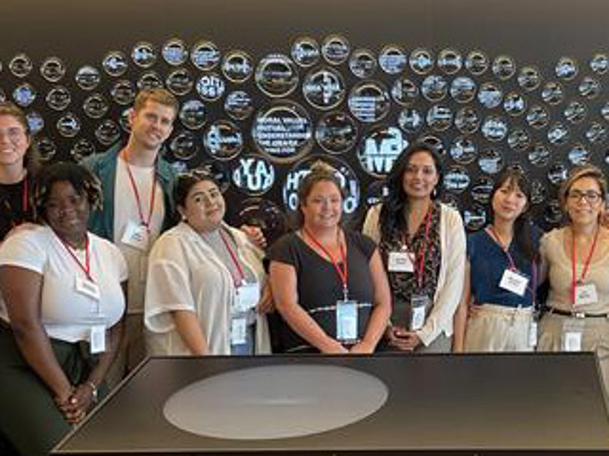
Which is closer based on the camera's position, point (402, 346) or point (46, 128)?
point (402, 346)

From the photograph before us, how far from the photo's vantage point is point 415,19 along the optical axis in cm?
406

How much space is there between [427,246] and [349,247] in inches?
12.9

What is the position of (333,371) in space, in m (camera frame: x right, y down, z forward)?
(0.04, 0.17, 1.10)

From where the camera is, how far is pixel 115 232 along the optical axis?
3.68 meters

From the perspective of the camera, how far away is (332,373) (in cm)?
110

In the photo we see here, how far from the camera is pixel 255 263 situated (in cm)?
355

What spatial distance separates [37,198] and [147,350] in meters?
0.69

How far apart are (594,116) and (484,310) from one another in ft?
3.61

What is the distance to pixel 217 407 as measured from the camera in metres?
1.01

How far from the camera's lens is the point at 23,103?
428 centimetres

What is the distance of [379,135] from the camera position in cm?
409

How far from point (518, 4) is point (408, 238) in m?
1.25

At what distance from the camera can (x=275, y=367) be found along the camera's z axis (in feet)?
3.72

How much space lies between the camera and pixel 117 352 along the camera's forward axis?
3395mm

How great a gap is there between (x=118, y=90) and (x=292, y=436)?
3481mm

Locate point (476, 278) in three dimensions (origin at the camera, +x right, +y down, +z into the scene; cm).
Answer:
(67, 20, 355)

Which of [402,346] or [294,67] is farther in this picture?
[294,67]

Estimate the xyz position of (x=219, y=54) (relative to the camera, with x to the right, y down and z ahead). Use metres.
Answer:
(-0.36, -0.76, 4.15)

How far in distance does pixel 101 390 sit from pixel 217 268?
60 centimetres

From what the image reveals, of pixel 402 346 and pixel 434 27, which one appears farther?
pixel 434 27
